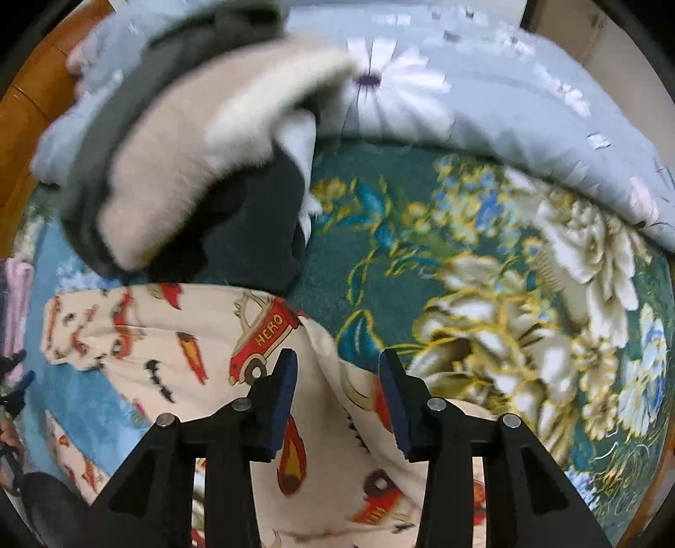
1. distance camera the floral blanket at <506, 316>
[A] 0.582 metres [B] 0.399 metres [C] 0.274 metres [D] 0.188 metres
D
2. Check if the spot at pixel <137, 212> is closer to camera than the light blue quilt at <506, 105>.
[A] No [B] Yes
B
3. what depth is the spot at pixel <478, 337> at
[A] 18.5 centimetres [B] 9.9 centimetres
A
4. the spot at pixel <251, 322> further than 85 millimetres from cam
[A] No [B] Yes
B
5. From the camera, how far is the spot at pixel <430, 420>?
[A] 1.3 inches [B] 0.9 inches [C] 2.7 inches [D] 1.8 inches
C
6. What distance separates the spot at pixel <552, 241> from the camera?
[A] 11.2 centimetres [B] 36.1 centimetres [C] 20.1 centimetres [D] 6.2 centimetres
C
